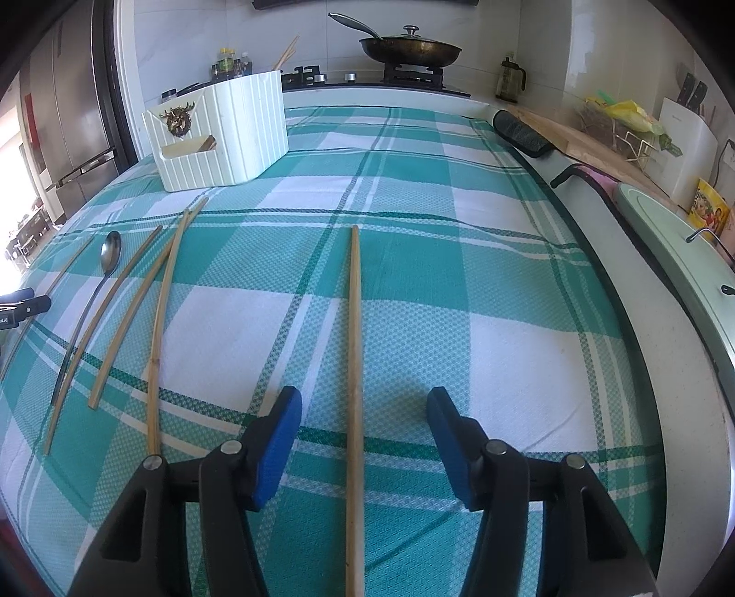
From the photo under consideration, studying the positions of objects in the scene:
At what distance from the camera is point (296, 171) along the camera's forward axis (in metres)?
0.284

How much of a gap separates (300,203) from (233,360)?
159 millimetres

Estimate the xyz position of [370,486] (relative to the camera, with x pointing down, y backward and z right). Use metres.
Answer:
(0.068, -0.099, 0.003)

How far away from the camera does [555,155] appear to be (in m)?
0.226

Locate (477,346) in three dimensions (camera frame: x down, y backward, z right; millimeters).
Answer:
(15, -140, 60)

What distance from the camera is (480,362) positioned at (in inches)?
5.25

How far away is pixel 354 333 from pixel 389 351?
20 millimetres

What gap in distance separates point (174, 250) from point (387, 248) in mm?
170

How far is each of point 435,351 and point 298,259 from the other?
0.108 meters

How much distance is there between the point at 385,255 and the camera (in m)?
0.187

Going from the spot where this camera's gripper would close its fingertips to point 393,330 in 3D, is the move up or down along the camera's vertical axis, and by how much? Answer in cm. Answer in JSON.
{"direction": "up", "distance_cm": 3.0}

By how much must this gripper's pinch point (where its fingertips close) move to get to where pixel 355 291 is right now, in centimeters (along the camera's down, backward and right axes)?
(-5.2, -3.3, -0.5)

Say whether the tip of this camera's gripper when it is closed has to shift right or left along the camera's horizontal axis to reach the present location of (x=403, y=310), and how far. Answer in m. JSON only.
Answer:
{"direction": "right", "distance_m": 0.021}

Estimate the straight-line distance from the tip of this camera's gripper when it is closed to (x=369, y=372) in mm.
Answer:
11

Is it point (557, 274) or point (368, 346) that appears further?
point (557, 274)

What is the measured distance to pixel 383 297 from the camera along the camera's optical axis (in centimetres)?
16.1

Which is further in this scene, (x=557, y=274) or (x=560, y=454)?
(x=557, y=274)

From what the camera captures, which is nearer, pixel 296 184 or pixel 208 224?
pixel 208 224

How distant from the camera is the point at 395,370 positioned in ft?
0.437

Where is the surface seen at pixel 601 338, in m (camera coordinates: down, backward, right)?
(0.014, -0.135, 0.155)

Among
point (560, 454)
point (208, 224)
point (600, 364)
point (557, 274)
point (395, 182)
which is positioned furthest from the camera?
point (395, 182)

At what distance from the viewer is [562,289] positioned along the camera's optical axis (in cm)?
16.3

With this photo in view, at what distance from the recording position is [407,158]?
12.03 inches

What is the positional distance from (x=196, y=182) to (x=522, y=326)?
1.192 ft

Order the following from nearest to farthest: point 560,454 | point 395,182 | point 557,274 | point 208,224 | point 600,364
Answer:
point 560,454
point 600,364
point 557,274
point 208,224
point 395,182

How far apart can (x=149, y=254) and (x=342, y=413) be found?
22.4 cm

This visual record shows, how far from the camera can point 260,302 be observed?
0.528 feet
